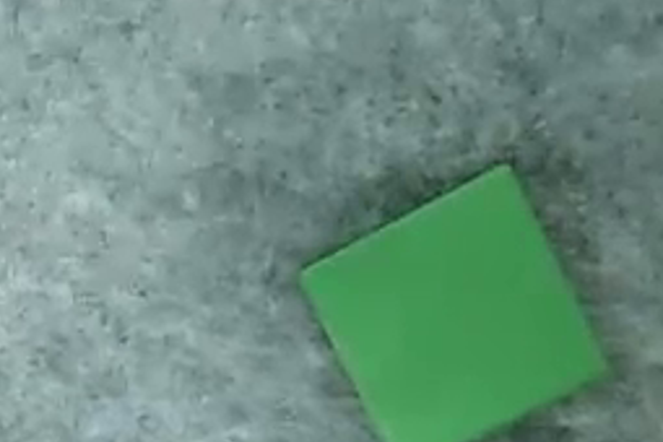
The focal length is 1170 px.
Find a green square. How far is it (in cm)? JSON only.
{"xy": [451, 315], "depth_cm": 17.9}
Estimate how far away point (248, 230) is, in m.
0.19
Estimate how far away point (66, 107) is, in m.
0.19
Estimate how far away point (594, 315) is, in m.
0.19
